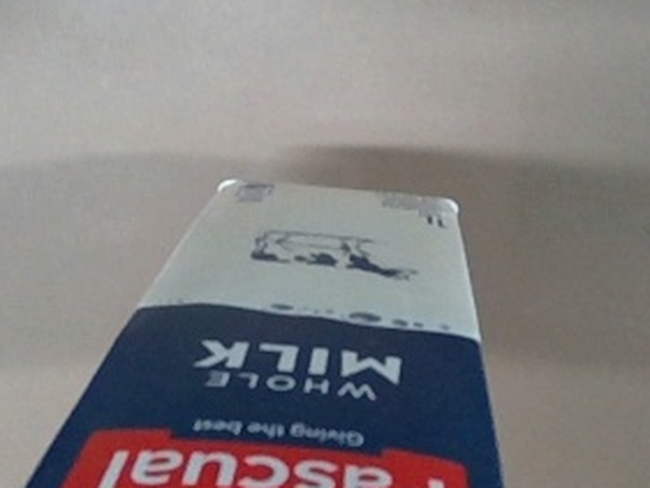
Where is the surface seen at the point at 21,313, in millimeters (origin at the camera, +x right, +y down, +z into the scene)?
(-129, 30, 380)

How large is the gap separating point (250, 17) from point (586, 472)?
24.0 centimetres

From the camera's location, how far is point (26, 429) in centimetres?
39.8

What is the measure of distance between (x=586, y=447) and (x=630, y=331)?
57mm

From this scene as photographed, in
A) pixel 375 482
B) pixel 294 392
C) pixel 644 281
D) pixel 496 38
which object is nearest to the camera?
pixel 375 482

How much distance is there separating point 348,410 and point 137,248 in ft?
0.782

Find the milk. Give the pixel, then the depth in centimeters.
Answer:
[304,431], 13.8 centimeters

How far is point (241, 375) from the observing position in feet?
0.503

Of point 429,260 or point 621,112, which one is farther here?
point 621,112

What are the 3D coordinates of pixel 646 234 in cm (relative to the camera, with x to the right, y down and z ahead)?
(12.7, -0.3, 35.5)

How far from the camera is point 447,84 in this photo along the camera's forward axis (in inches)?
13.39

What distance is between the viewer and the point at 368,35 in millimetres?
336

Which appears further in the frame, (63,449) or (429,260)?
(429,260)

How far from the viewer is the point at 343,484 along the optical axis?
12.6cm

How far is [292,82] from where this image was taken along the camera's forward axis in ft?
1.125

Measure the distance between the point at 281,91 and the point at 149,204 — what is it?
0.070 metres

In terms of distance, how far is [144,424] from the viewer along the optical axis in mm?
138

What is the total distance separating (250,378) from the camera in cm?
15.3
